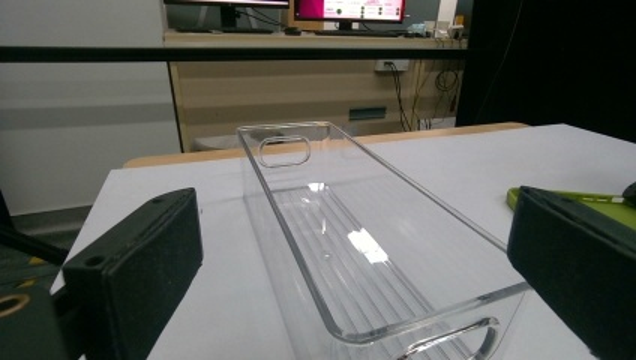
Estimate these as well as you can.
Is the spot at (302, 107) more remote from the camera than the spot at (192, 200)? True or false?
true
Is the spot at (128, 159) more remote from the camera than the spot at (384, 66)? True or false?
false
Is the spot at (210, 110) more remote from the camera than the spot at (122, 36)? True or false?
true
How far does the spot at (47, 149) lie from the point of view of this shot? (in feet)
4.0 feet
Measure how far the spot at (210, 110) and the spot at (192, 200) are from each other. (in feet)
4.7 feet
